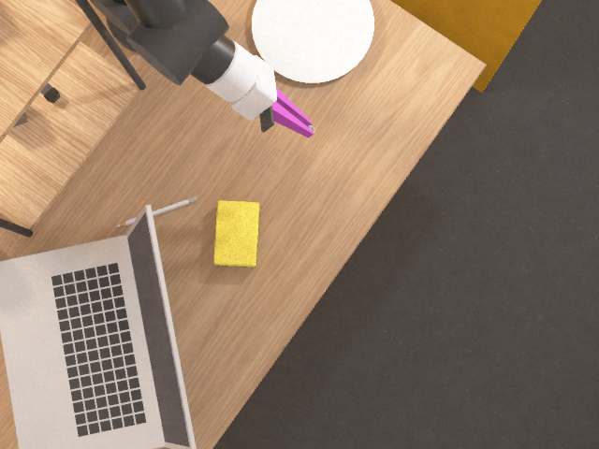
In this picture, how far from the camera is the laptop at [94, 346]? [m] ~1.39 m
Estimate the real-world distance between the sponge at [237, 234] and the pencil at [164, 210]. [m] ~0.13 m
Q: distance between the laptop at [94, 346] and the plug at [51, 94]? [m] ~0.43 m
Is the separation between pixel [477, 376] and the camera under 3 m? yes
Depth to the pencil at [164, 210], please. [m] ~1.42 m
